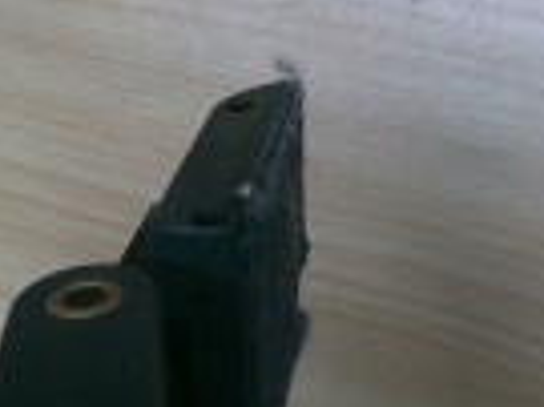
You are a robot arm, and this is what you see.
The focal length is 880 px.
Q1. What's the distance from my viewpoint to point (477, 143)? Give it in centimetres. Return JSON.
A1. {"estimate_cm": 13.4}

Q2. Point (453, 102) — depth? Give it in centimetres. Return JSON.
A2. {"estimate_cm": 13.5}

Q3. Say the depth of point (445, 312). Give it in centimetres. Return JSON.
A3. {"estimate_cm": 13.2}

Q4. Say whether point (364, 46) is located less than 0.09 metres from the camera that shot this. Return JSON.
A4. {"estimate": false}

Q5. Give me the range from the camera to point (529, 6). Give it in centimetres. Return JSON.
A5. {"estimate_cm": 13.6}

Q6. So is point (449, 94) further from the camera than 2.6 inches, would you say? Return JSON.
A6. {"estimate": true}

